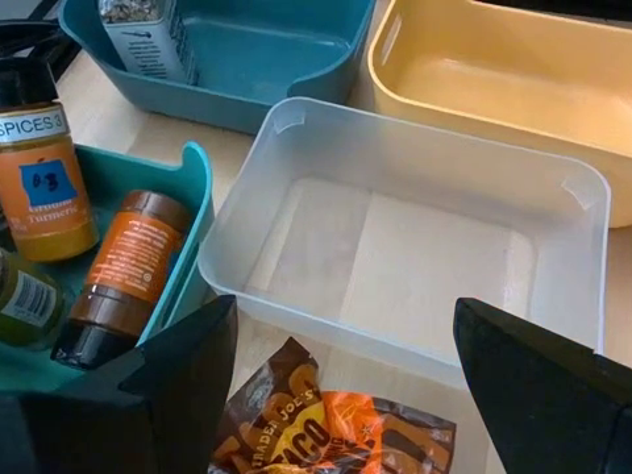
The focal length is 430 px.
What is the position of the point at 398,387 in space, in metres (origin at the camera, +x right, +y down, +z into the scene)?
(0.046, 0.085, 0.242)

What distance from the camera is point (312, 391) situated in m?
0.21

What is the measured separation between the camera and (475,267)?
0.28 metres

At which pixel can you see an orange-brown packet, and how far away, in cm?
[325, 428], 21.9 cm

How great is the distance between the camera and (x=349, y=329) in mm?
189

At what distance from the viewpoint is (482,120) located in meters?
0.23

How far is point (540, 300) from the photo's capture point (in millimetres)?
264

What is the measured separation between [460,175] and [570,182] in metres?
0.06

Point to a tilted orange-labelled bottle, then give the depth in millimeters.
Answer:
(124, 275), 230 millimeters

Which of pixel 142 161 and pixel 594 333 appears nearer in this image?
pixel 594 333

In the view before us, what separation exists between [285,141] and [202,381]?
21.5 centimetres

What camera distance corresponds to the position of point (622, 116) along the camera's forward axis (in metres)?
0.33

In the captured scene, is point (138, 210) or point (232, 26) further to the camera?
point (232, 26)

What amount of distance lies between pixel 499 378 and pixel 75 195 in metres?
0.25

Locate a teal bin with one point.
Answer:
(190, 198)

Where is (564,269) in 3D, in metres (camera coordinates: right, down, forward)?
(0.149, 0.019, 0.262)

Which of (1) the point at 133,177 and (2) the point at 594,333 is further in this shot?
(1) the point at 133,177

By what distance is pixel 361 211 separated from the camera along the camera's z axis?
0.970ft

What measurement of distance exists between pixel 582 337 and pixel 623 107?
21.8 centimetres

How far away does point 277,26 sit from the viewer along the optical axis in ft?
1.23
